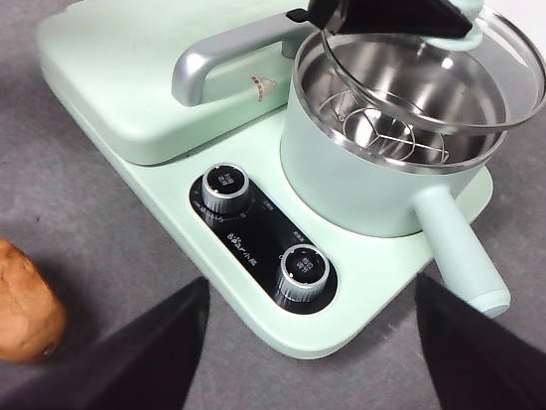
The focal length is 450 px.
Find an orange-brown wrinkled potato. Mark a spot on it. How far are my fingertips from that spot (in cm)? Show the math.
Where the fingertips would meet: pixel (315, 290), depth ≈ 12.3 cm
Orange-brown wrinkled potato: pixel (27, 314), depth ≈ 26.9 cm
Forward = object depth - fingertip depth = 26.9 - 12.3 = 14.6 cm
Right of the fingertips ≈ -17.1 cm
Down from the fingertips ≈ 4.9 cm
Straight-line distance = √(forward² + right² + down²) = √(14.6² + (-17.1)² + 4.9²) = 23.0 cm
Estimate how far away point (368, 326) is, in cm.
35.5
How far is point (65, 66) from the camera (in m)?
0.343
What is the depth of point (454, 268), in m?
0.265
